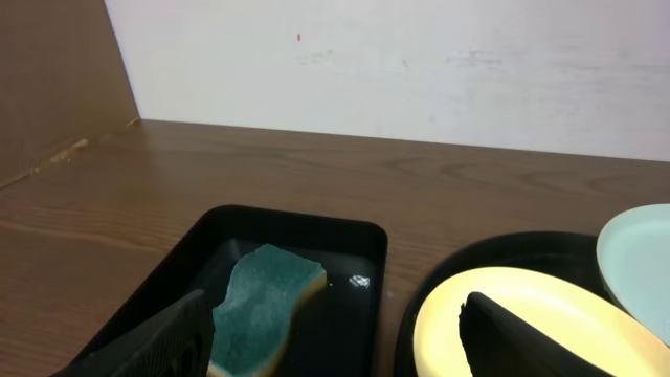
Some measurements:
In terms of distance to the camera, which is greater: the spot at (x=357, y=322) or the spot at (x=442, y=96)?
The spot at (x=442, y=96) sits farther back.
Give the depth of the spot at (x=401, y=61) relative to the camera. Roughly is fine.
Somewhere near 53 cm.
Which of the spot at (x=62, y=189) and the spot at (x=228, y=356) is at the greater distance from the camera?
That's the spot at (x=62, y=189).
